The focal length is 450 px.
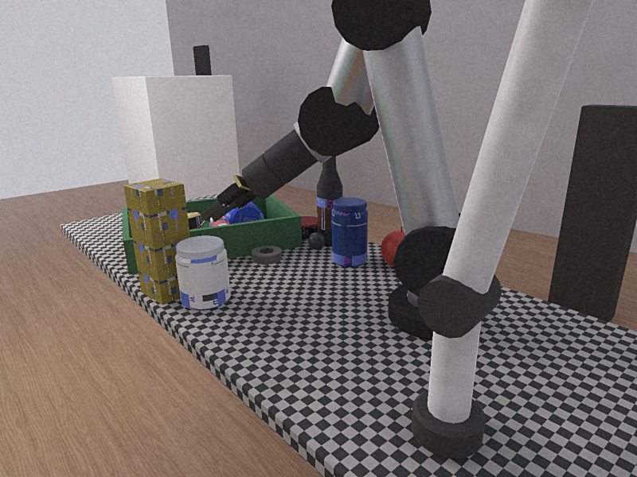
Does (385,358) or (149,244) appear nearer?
(385,358)

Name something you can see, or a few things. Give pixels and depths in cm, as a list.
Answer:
- jar (202, 273): 74.6 cm
- box (158, 234): 75.9 cm
- bottle (326, 197): 101.7 cm

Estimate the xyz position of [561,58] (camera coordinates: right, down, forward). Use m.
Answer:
(0.174, -0.129, 0.322)

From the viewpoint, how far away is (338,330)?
70.7 cm

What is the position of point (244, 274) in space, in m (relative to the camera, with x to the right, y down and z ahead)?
(-0.150, 0.074, 0.914)

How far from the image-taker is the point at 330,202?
1.020 meters

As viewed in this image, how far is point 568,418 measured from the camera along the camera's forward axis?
0.518 metres

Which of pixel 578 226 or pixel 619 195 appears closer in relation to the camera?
pixel 619 195

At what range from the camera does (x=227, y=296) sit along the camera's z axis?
0.793m

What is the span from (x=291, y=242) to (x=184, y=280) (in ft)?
1.105

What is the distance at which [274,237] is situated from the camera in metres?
1.023

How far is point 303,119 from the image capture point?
2.391ft

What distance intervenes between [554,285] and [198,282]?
1.955 m

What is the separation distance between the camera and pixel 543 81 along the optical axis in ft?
1.076

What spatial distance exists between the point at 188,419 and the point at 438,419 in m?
1.263

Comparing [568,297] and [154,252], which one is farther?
[568,297]

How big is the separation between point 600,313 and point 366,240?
5.411 ft

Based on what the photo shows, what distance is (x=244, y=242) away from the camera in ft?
3.274
